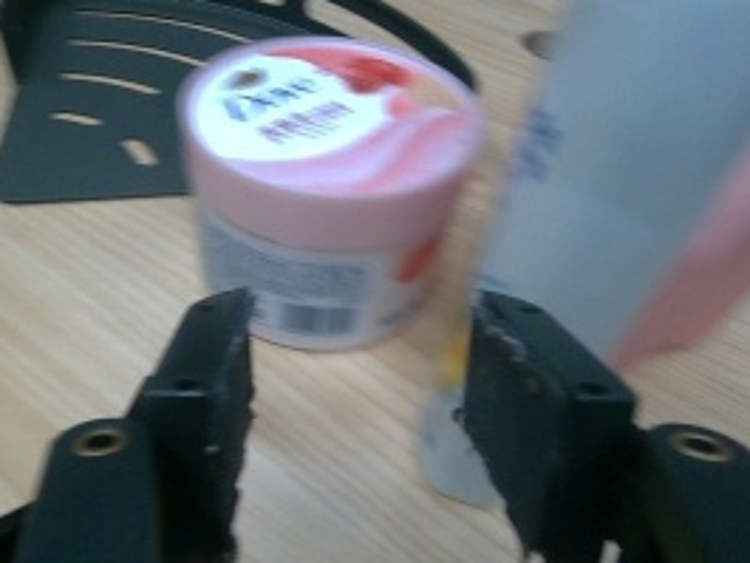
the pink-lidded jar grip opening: 8.1 centimetres.
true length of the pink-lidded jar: 11.5 centimetres.
